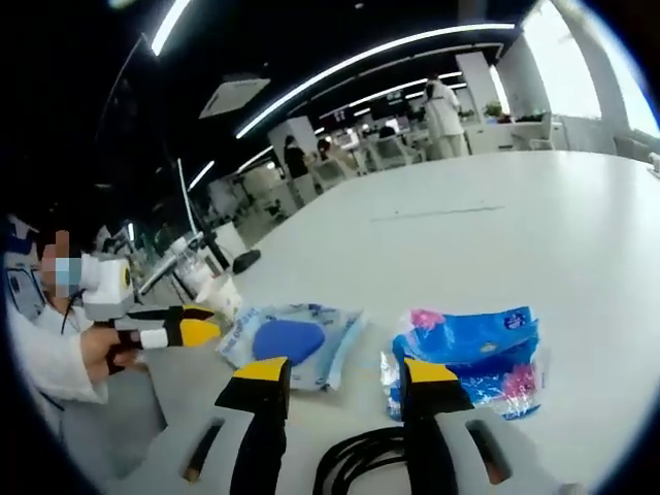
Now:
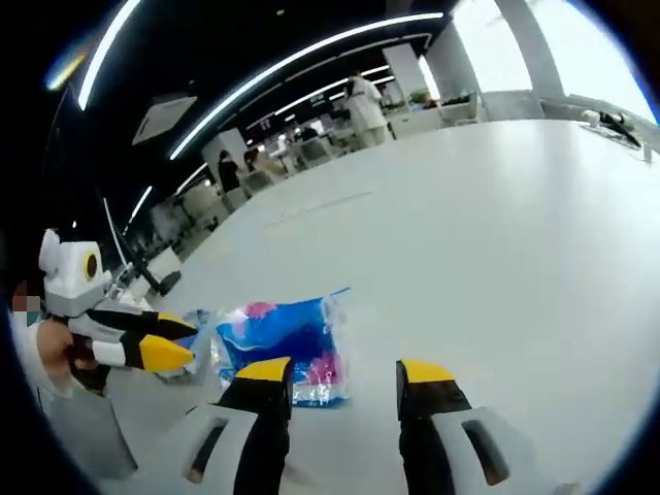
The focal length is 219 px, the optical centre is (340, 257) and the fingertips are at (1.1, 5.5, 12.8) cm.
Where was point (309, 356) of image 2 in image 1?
[502, 371]
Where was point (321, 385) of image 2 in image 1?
[516, 398]
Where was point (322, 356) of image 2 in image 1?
[512, 371]
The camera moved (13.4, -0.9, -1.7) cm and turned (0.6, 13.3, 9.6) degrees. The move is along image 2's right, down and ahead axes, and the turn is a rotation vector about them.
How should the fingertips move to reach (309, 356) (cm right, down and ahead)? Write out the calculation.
Match in image 1: (502, 371)
Lens distortion: too large to triangulate
Estimated depth ≈ 16.0 cm
Right of the camera ≈ -2.4 cm
Down from the camera ≈ 7.9 cm
Offset = (right, down, depth) - fingertips = (-2.4, 7.9, 16.0) - (1.1, 5.5, 12.8) = (-3.5, 2.4, 3.2) cm
Would the fingertips close on that exact spot? no
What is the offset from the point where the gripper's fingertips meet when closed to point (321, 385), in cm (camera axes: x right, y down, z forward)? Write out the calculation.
Match in image 1: (516, 398)
Lens distortion: too large to triangulate
Estimated depth ≈ 13.8 cm
Right of the camera ≈ -1.4 cm
Down from the camera ≈ 9.3 cm
Offset = (right, down, depth) - fingertips = (-1.4, 9.3, 13.8) - (1.1, 5.5, 12.8) = (-2.5, 3.8, 1.0) cm
Would the fingertips close on that exact spot? no
